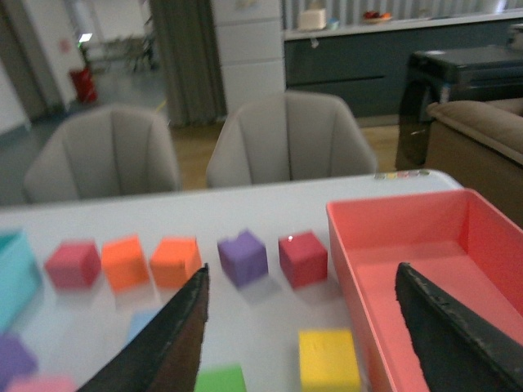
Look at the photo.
Prompt: the 3d offset from hand to the yellow cube in hand frame
Response: right 2.4 inches, then down 9.5 inches, then forward 5.4 inches

